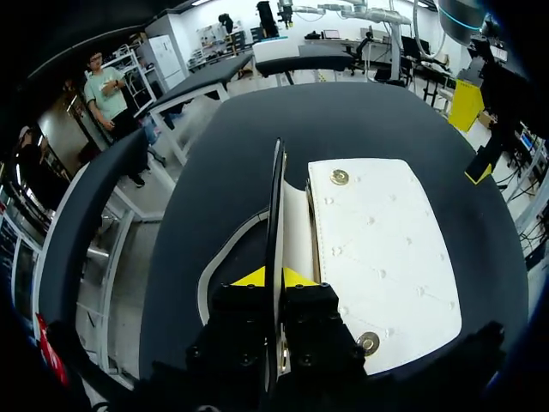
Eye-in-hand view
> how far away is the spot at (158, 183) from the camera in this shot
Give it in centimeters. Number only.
173.1
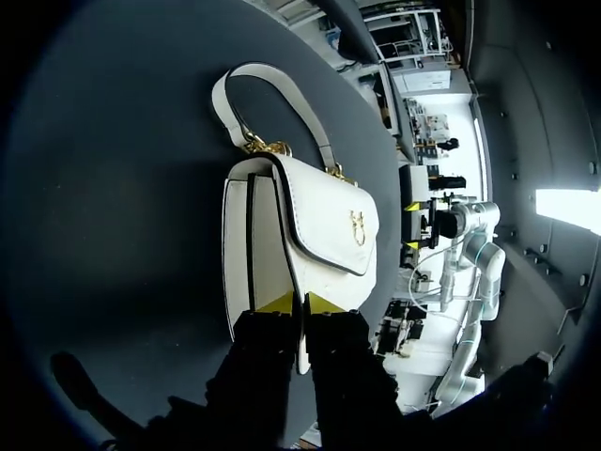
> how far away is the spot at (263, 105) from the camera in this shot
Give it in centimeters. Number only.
16.7
